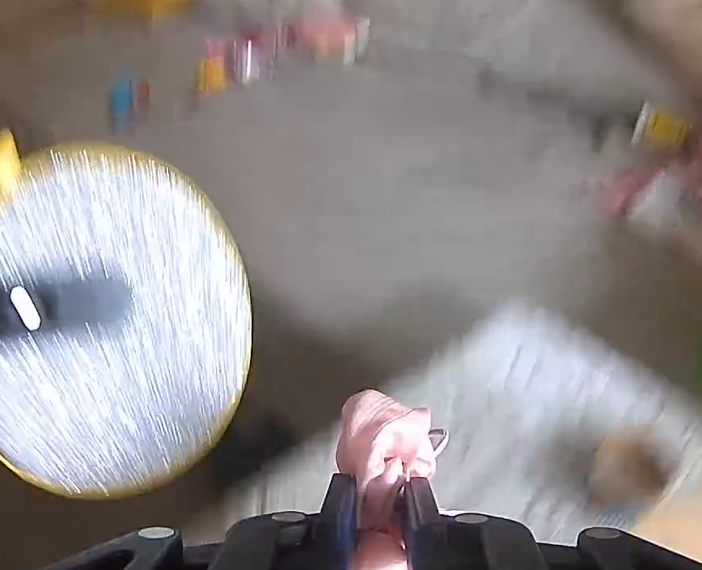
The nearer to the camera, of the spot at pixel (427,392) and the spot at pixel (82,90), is the spot at pixel (427,392).
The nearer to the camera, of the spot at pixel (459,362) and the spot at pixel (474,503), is the spot at pixel (474,503).
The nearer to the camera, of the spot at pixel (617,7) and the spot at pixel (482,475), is the spot at pixel (482,475).
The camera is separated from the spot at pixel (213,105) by 89.6 cm.
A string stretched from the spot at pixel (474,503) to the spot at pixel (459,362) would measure 9.6 cm.
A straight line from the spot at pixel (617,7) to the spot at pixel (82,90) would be 94.4 cm long.
